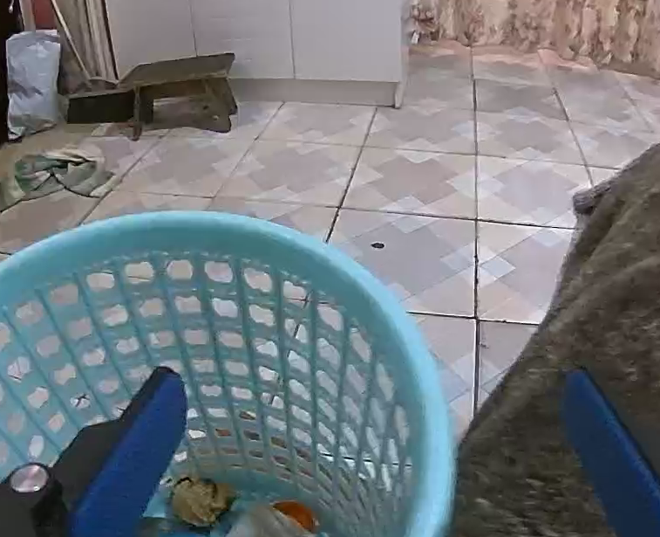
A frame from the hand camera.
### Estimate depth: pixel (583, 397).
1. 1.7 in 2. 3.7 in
2. 3.7 in

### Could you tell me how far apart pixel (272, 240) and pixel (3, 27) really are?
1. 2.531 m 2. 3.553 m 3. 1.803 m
3. 1.803 m

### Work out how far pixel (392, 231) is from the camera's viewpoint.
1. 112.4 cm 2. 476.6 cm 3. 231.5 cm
1. 112.4 cm

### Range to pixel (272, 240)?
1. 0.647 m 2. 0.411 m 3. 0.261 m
3. 0.261 m

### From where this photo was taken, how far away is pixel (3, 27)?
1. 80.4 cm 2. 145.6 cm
2. 145.6 cm

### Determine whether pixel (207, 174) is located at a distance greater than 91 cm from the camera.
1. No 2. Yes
2. Yes

